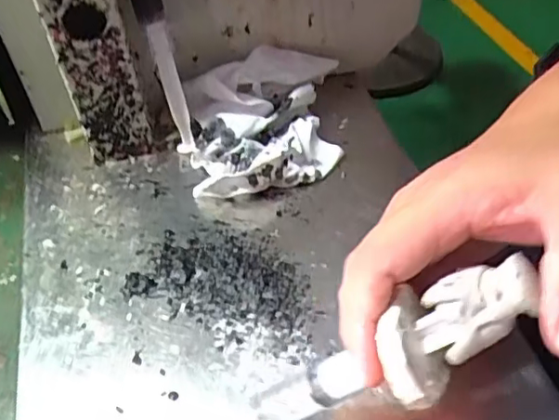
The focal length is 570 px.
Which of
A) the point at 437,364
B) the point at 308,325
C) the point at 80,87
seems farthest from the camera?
the point at 80,87

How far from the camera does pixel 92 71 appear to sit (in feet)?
1.036

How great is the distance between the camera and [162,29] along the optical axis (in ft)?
1.042

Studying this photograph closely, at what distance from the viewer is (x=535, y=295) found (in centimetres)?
18.3

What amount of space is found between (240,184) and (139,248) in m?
0.067

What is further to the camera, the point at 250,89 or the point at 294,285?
the point at 250,89

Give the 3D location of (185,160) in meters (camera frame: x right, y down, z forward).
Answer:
(-0.060, -0.031, 0.364)

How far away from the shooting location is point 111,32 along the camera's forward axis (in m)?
0.304

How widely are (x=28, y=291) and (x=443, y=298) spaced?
0.712 ft

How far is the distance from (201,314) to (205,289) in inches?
0.56

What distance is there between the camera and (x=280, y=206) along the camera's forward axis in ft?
1.090

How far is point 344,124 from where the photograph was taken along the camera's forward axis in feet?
1.236

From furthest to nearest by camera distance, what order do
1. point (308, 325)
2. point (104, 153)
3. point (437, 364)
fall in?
point (104, 153)
point (308, 325)
point (437, 364)

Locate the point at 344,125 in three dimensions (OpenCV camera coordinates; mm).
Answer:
(42, -55, 377)

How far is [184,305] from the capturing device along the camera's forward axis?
29.1cm

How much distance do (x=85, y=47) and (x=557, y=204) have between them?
0.241 meters

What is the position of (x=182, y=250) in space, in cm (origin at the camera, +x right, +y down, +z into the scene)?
(-5.3, 2.2, 31.4)

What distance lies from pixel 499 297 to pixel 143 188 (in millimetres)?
226

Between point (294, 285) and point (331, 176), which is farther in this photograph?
point (331, 176)

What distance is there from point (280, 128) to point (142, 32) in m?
0.103

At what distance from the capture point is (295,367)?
0.873 feet

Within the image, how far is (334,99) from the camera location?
392 mm
